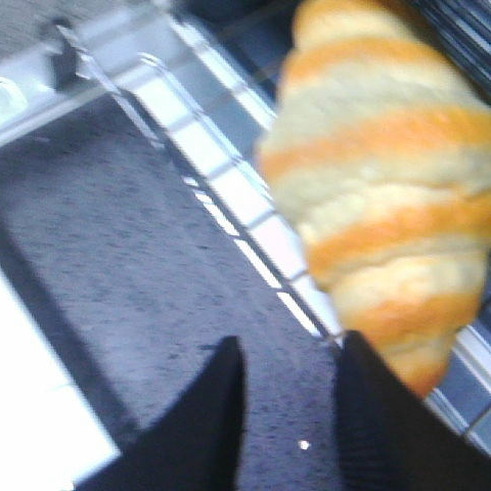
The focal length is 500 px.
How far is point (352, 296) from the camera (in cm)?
14.2
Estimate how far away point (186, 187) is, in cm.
25.4
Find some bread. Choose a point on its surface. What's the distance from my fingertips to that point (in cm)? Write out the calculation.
Where the fingertips would meet: pixel (299, 371), depth ≈ 11.7 cm
Bread: pixel (391, 168), depth ≈ 13.5 cm
Forward = object depth - fingertip depth = 13.5 - 11.7 = 1.8 cm
Right of the fingertips ≈ 2.5 cm
Down from the fingertips ≈ -5.0 cm
Total distance = sqrt(forward^2 + right^2 + down^2) = sqrt(1.8^2 + 2.5^2 + (-5.0)^2) = 5.9 cm
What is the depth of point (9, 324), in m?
0.184
